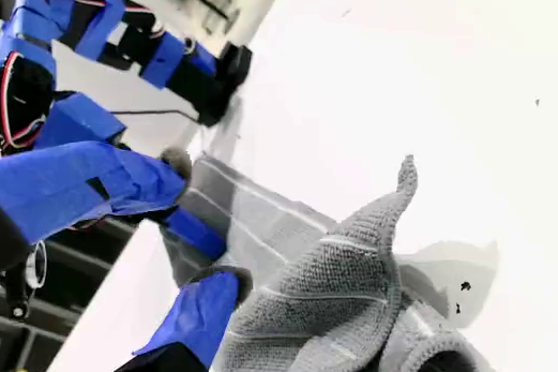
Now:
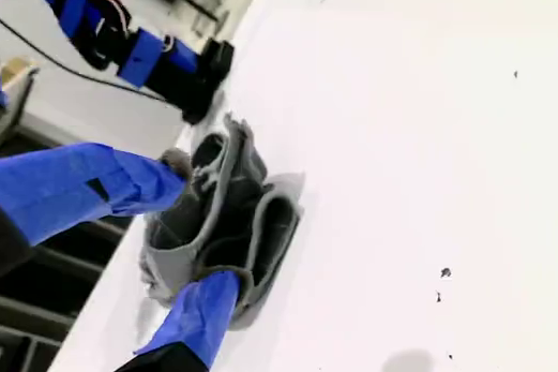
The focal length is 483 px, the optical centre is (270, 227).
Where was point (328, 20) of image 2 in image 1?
[349, 34]
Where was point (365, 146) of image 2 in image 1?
[386, 159]
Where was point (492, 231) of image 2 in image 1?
[512, 248]
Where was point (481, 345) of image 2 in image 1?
[499, 357]
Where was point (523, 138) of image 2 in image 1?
[545, 162]
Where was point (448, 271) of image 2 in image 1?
[467, 285]
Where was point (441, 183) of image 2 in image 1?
[463, 200]
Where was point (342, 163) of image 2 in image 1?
[361, 175]
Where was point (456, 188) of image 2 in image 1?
[478, 205]
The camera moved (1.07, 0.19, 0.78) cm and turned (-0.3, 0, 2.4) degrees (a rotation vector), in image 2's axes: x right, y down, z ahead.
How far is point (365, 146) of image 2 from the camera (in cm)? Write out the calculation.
In image 1: (386, 159)
Lens distortion: small
Without the rotation = (386, 159) rotated by (0.3, 0, -2.4) degrees = (383, 152)
Shift in x = 383 - 365 = 18 px
Pixels from centre = 383 - 270 = 113 px
Depth = (focal length · move right - pixels from centre · move ahead) / shift = (483 · 1.07 - 113 · 0.78) / 18 = (516.81 - 88.14) / 18 = 428.67 / 18 = 23.8 cm
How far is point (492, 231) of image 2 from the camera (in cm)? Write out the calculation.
In image 1: (512, 248)
Lens distortion: small
Without the rotation = (512, 248) rotated by (0.3, 0, -2.4) degrees = (513, 235)
Shift in x = 513 - 492 = 21 px
Pixels from centre = 513 - 270 = 243 px
Depth = (focal length · move right - pixels from centre · move ahead) / shift = (483 · 1.07 - 243 · 0.78) / 21 = (516.81 - 189.54) / 21 = 327.27 / 21 = 15.6 cm
